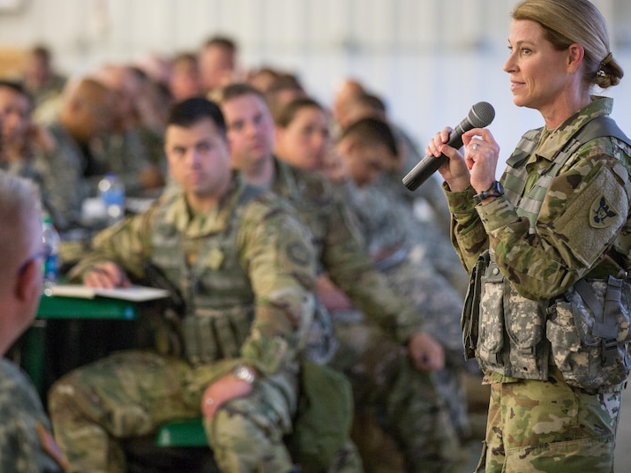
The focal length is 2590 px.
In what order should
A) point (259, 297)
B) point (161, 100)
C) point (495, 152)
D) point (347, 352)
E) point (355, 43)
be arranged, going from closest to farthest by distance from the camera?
point (495, 152)
point (259, 297)
point (347, 352)
point (161, 100)
point (355, 43)

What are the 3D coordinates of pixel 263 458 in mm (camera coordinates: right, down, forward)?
(-146, 623, 7277)

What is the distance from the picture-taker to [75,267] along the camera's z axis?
27.8 ft

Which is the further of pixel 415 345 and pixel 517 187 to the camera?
pixel 415 345

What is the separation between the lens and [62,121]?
1621 cm

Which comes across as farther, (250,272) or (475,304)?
(250,272)

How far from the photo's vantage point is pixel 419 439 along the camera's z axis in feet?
28.1

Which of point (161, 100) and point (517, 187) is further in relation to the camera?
point (161, 100)

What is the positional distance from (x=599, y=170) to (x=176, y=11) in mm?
21892

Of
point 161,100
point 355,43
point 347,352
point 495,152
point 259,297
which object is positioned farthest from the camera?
point 355,43

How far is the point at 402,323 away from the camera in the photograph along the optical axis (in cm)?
855

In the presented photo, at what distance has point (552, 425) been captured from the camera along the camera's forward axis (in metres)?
5.17

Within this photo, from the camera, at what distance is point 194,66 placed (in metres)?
19.4

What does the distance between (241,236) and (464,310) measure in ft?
8.58

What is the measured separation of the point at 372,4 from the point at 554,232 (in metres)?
21.4

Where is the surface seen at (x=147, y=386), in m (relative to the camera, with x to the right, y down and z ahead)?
(-0.51, 0.46, 7.95)

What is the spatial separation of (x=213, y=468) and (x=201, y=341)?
1.56 metres

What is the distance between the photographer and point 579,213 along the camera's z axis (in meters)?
4.94

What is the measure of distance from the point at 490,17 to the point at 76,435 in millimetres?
18535

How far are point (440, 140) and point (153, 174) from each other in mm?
10748

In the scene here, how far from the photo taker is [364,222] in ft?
35.5

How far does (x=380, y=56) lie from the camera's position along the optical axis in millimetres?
26341

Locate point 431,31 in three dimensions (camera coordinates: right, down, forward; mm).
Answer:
(1174, -2067, 26146)
